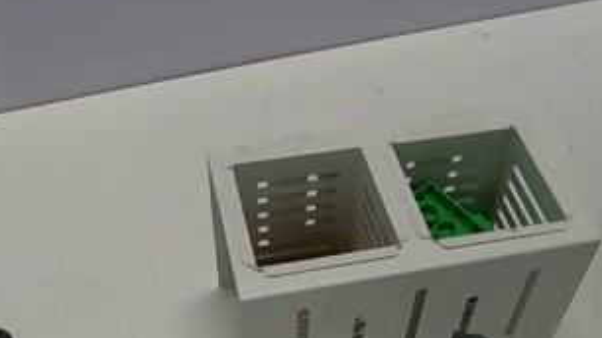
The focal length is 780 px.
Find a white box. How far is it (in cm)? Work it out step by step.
Location: (355, 299)
Opposite edges: (231, 288), (584, 220)
Size in the image = sqrt((584 - 231)**2 + (288 - 220)**2) = 359 px
Real size ~ 18.7 cm
Depth = focal length * real size / size in the image = 780 * 18.7 / 359 = 40.6 cm
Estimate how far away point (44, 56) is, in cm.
62.3
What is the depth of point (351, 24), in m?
0.69
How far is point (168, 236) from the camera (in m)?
0.56
